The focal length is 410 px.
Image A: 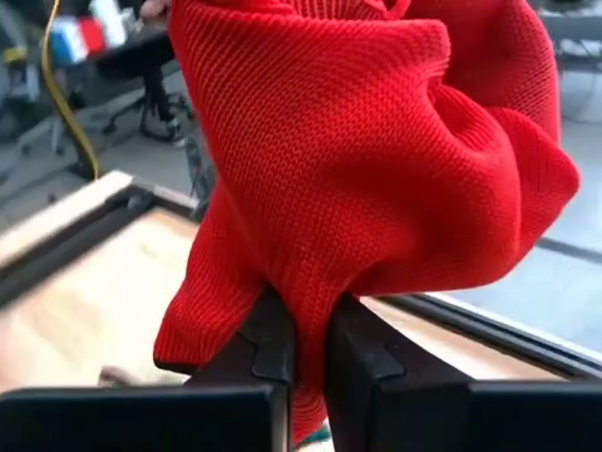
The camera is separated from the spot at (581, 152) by two hundred twenty-nine centimetres.
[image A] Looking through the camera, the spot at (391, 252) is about nine centimetres away.
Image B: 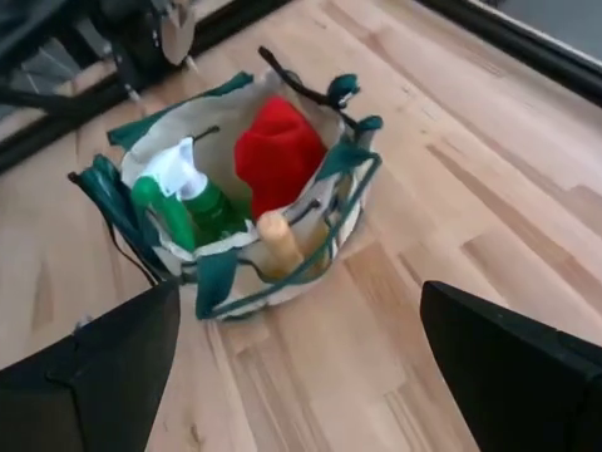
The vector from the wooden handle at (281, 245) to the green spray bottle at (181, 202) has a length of ten centimetres.
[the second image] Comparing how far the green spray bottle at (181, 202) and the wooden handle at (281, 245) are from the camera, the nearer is the wooden handle.
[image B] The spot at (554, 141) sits thirty-eight centimetres from the camera.
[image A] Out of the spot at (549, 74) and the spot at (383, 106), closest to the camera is the spot at (383, 106).
